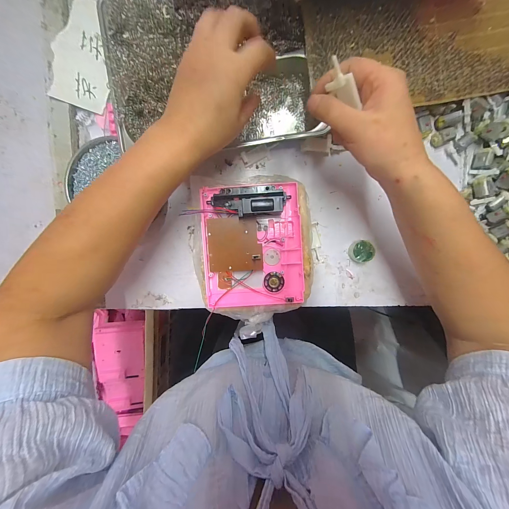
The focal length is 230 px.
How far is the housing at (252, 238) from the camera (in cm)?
30.8
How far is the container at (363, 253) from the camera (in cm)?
34.6
